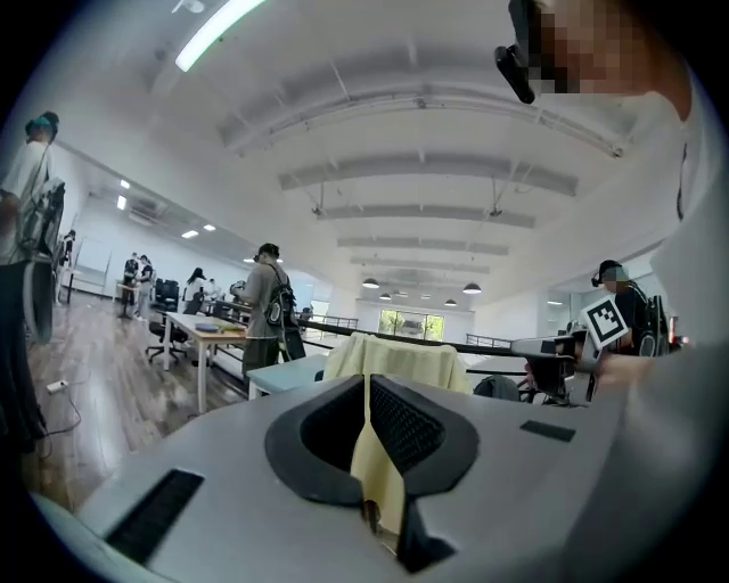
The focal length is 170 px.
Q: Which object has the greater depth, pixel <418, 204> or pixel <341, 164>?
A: pixel <418, 204>
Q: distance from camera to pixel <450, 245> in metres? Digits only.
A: 4.96
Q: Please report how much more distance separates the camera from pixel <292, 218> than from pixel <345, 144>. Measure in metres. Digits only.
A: 1.58
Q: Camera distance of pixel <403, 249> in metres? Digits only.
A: 5.76
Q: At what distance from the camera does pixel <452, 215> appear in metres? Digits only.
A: 3.57
